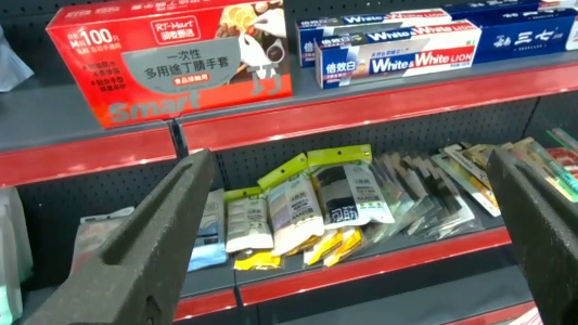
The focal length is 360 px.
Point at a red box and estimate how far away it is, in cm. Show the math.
Location: (171, 54)
Edge pixels: (69, 69), (286, 42)
Span in the image = sqrt((286 - 69)**2 + (69 - 42)**2) = 219 px
True span ~ 22.8 cm
Depth = focal length * true span / span in the image = 360 * 22.8 / 219 = 37.5 cm
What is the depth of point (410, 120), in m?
0.879
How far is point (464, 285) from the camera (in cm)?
105.6
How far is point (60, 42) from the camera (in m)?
0.351
